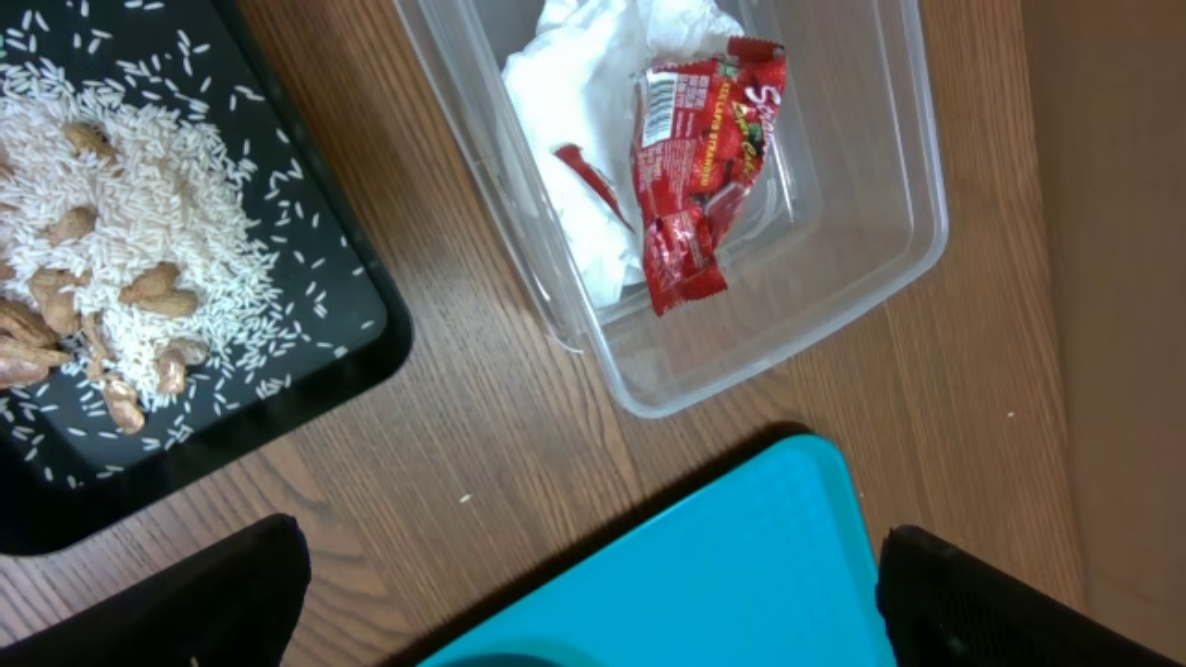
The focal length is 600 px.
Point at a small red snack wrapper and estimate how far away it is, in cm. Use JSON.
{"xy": [710, 100], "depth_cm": 26.7}
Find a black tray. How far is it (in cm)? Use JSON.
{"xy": [113, 473], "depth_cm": 27.4}
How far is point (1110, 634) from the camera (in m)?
0.06
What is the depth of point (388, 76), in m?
0.28
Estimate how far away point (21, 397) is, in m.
0.26
